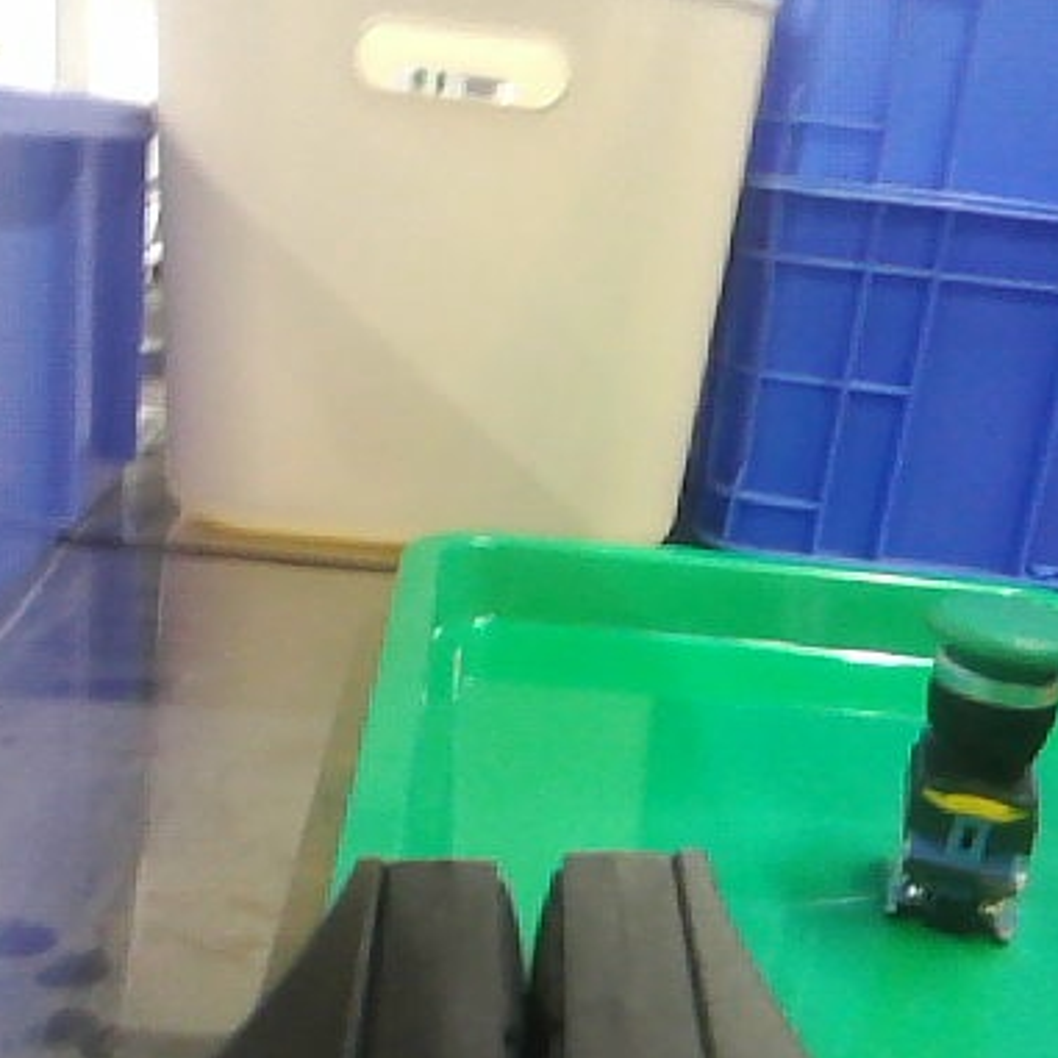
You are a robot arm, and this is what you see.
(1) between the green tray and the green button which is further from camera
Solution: The green tray.
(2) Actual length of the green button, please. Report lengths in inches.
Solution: 3.1 inches.
